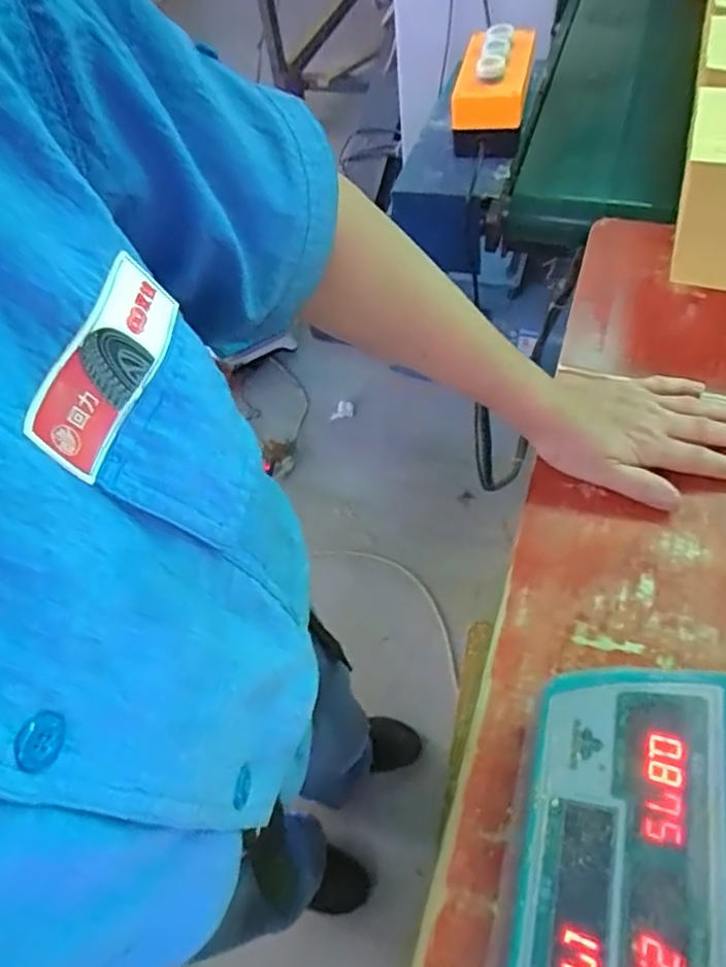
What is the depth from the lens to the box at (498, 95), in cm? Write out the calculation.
Opposite edges: (500, 24), (474, 157)
Actual span across the line of sight ≈ 15.0 cm
Span in the image = √((500 − 474)² + (157 − 24)²) = 136 px
Focal length ≈ 630 px
Distance = focal length × actual span ÷ span in the image = 630 × 15.0 ÷ 136 = 69.5 cm
